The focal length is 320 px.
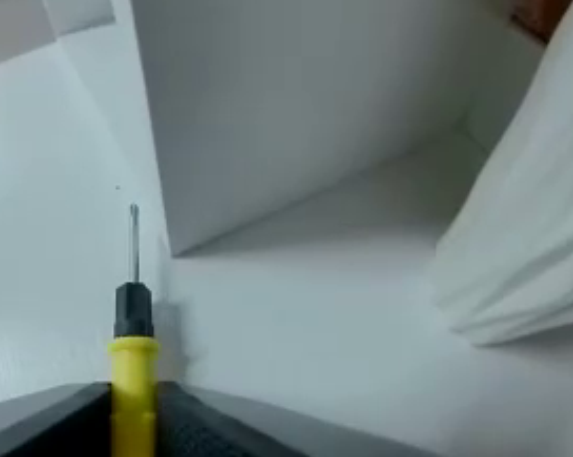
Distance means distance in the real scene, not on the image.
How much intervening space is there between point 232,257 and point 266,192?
3.2 cm

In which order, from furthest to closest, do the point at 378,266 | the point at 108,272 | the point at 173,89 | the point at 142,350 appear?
the point at 378,266 > the point at 108,272 > the point at 142,350 > the point at 173,89

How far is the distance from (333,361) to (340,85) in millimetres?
102

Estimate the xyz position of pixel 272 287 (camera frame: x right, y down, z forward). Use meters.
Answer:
(-0.005, 0.025, 0.138)

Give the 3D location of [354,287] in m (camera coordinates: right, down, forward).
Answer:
(0.030, 0.025, 0.147)

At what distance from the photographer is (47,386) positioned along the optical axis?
9.1 centimetres

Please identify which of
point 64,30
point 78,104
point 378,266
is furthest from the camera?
point 64,30

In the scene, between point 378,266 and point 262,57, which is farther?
point 378,266

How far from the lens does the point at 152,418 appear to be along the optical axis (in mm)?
94

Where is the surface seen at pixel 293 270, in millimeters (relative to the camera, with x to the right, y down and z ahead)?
(3, 18, 145)

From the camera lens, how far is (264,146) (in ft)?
0.38

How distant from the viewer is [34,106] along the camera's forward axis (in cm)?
17.8

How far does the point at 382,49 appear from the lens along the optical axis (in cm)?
11.9

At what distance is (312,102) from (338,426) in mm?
116

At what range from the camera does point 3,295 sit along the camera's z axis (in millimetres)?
103

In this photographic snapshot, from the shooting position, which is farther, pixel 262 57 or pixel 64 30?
pixel 64 30

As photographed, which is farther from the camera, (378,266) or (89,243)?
(378,266)

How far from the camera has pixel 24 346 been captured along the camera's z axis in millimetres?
96

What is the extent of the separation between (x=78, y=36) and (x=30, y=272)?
0.805 ft

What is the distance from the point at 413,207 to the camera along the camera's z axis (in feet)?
0.59

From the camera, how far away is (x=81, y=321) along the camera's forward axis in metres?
0.11
